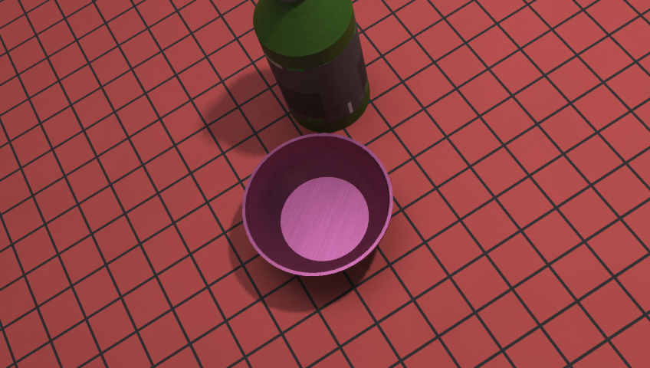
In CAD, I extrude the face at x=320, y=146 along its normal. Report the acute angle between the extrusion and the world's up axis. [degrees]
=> 69
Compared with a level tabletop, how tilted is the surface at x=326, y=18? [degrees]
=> 57
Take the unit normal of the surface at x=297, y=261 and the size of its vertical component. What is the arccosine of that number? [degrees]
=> 51
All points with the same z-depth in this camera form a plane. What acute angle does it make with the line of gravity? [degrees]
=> 65
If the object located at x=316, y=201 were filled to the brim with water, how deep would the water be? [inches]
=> 1.2
